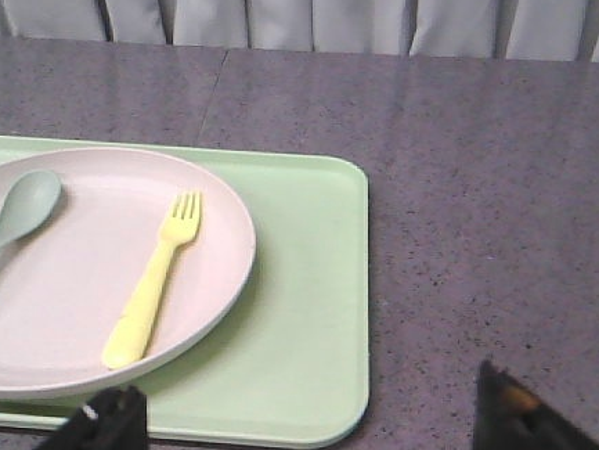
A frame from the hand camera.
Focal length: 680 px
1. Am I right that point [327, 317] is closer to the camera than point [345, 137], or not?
yes
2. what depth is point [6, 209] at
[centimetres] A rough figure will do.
46 cm
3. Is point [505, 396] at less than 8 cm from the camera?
no
